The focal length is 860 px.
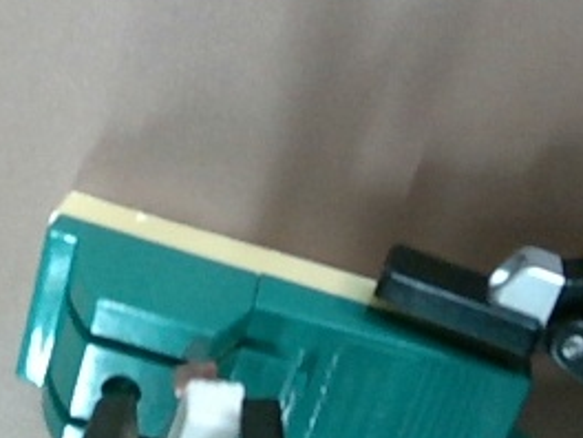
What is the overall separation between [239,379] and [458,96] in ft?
0.277

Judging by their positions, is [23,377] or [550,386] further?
[550,386]

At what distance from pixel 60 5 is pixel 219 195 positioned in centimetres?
6.1

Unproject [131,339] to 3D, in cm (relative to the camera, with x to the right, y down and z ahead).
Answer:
(-3.4, 2.5, 18.2)

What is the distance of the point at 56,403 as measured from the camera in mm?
192

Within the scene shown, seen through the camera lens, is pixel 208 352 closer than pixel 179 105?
Yes

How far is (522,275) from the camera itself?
18.8 centimetres

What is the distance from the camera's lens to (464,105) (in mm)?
208

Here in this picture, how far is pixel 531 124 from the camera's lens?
20.9 cm

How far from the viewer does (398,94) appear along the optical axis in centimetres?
20.7

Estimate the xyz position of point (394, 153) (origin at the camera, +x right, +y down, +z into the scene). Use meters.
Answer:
(0.025, -0.016, 0.213)

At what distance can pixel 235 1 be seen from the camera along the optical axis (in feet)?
0.658

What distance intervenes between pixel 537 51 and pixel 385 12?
0.037 metres

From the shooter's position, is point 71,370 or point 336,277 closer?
point 71,370

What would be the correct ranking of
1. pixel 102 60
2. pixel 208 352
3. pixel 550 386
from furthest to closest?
pixel 550 386
pixel 102 60
pixel 208 352

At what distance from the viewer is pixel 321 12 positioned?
0.660 feet

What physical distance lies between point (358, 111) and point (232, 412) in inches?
3.34

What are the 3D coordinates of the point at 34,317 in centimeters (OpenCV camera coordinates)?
(-6.1, 2.3, 20.2)

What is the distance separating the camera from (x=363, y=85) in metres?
0.207

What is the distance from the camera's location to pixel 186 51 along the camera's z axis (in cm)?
20.5

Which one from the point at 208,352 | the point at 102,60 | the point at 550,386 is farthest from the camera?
the point at 550,386

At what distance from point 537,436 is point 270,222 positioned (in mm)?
92
